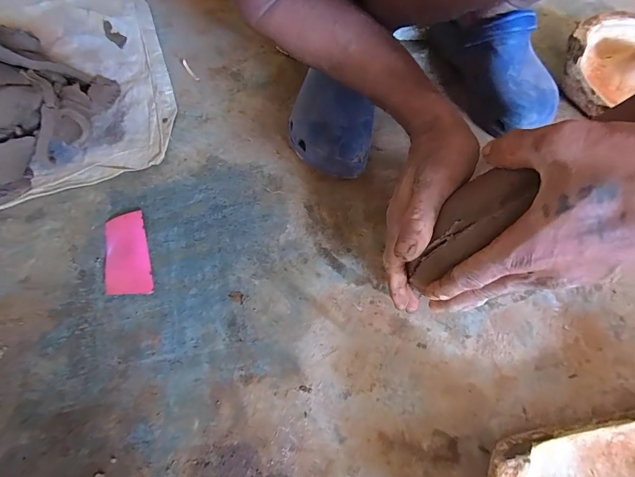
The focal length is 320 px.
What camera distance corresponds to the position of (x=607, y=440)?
10.55 inches

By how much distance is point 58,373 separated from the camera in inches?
12.50

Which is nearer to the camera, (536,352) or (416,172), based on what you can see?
(416,172)

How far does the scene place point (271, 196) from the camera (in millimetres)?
411

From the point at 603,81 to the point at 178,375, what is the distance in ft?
2.212

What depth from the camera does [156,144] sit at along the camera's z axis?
43.7 cm

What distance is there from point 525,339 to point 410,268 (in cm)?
16.2

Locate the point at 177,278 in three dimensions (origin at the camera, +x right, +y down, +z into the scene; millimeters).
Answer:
(-156, 44, 361)

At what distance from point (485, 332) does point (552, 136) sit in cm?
23.1

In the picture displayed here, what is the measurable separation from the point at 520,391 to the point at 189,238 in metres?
0.384

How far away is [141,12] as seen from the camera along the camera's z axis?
56.7cm

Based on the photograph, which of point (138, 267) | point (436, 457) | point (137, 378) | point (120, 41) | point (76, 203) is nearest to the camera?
point (436, 457)

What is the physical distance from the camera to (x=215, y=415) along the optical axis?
0.989 feet

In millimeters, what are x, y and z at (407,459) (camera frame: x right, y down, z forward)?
(80, 196, 286)

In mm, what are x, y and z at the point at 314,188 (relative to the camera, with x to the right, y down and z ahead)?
(-4, -64, 416)

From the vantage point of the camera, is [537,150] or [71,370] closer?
[537,150]

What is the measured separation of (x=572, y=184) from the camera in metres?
0.165

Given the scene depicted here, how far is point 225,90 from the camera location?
0.496 metres

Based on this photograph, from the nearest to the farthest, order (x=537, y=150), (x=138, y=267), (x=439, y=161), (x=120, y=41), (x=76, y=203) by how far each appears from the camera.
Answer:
(x=537, y=150)
(x=439, y=161)
(x=138, y=267)
(x=76, y=203)
(x=120, y=41)

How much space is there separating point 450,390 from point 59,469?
14.14 inches

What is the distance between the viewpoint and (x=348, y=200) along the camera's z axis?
410 millimetres

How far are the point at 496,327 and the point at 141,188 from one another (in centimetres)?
44.5

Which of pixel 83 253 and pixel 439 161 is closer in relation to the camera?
pixel 439 161
